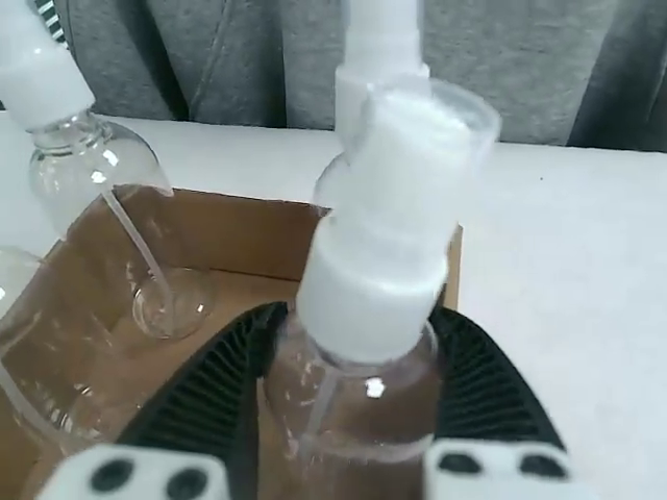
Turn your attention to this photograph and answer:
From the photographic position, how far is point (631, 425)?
183mm

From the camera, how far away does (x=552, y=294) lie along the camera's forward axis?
22.6 centimetres

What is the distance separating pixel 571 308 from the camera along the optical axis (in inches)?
8.68

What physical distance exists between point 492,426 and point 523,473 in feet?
0.036

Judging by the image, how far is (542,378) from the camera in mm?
199

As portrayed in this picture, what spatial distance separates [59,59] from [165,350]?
13.4cm

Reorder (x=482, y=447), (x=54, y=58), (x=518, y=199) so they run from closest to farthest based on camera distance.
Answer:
(x=482, y=447) < (x=54, y=58) < (x=518, y=199)

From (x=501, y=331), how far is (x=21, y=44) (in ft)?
0.678

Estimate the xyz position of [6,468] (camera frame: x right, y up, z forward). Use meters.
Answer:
(-0.128, -0.083, 0.177)

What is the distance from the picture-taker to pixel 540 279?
0.232m

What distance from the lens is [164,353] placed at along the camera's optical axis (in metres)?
0.222

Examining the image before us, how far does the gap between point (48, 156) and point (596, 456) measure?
0.723 feet

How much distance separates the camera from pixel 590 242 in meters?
0.244

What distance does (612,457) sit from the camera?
0.579 feet

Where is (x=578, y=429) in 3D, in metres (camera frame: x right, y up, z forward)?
(0.092, -0.070, 0.184)

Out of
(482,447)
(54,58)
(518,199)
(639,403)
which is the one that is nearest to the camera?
(482,447)

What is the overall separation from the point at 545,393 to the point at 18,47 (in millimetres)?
219

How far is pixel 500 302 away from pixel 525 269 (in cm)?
2.5

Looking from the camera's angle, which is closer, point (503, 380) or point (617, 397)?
point (503, 380)

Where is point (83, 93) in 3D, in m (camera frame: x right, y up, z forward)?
(-0.082, 0.050, 0.150)

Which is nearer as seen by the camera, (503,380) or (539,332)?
(503,380)

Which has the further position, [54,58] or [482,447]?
[54,58]

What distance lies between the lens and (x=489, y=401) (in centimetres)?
9.1
